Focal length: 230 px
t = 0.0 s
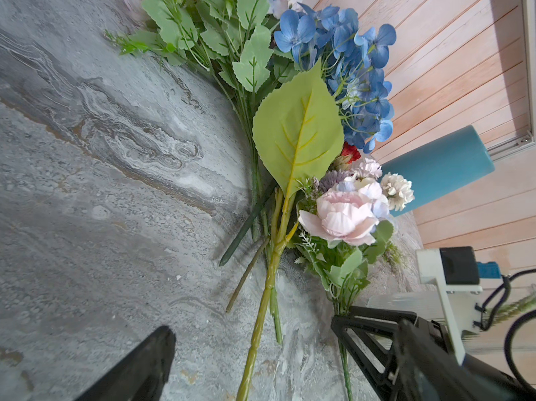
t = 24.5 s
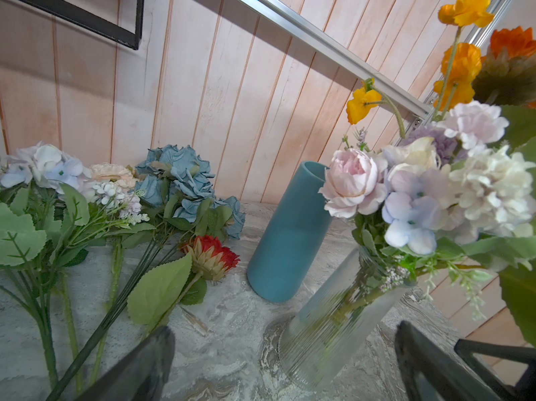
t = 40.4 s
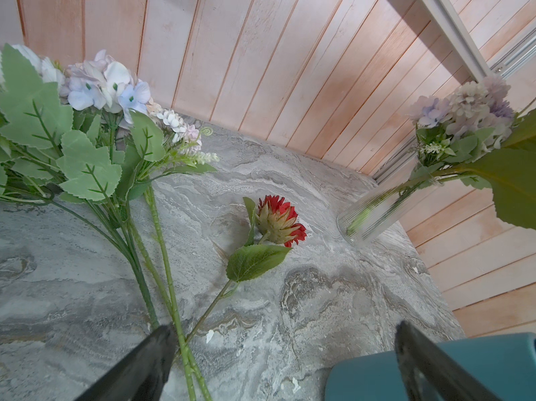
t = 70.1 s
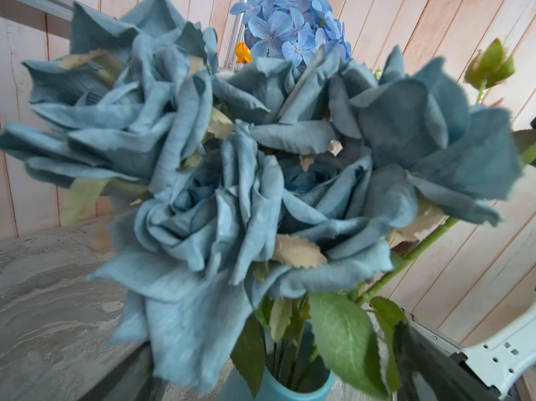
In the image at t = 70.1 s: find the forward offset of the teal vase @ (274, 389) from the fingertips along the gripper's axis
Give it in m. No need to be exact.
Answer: 0.03 metres
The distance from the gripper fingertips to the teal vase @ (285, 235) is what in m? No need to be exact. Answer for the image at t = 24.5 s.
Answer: 0.23 metres
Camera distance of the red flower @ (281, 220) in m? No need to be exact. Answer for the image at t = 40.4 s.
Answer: 0.33 metres
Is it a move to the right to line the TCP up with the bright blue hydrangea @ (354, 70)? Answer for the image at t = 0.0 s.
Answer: Yep
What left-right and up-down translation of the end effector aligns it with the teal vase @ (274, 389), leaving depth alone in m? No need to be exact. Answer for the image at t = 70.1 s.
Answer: 0.01 metres to the left; 0.09 metres down
